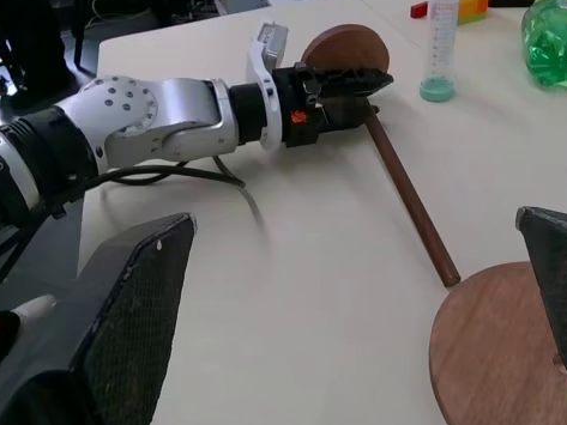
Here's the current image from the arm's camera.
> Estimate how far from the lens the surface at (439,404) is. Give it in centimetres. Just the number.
24.8
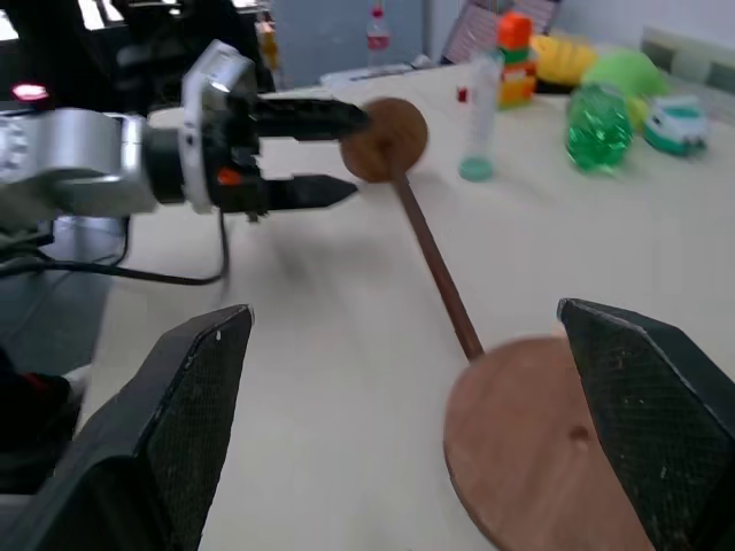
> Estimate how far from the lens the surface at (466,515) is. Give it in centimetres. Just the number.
21.7
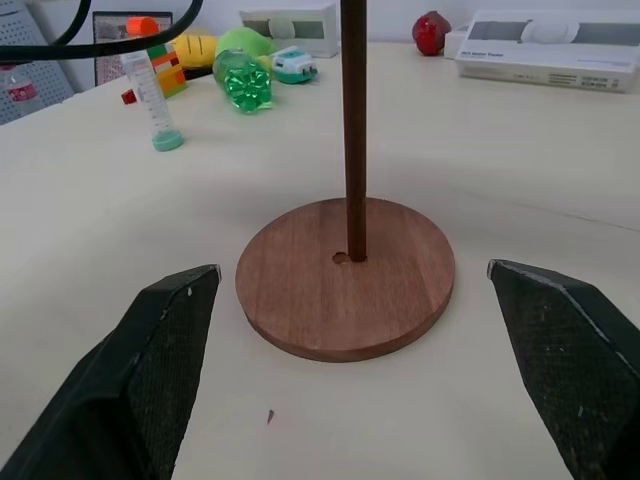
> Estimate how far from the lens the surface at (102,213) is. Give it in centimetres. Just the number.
35.7
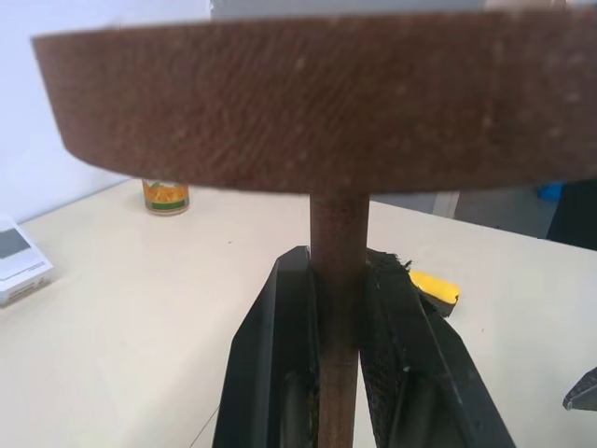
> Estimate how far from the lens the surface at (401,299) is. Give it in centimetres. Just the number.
7.1
